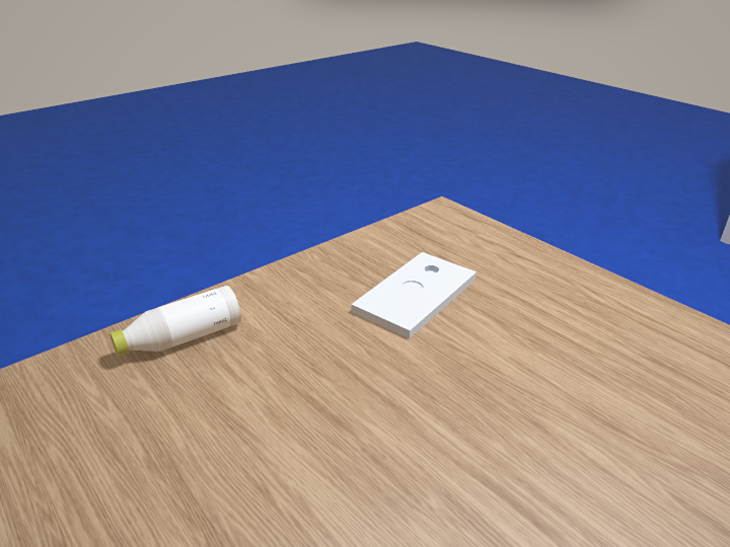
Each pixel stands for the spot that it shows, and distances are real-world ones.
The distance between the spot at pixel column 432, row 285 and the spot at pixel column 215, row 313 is 30.6 cm.
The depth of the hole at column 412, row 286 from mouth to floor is 0.3 cm.
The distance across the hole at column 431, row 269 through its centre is 2.3 cm.
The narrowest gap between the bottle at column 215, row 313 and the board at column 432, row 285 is 14.9 cm.
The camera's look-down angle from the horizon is 32°.
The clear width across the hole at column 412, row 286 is 3.2 cm.
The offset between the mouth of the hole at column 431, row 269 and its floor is 1.0 cm.
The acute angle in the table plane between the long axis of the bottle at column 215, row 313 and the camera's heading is 56°.
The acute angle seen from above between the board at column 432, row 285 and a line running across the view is 53°.
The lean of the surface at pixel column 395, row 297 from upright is 90°.
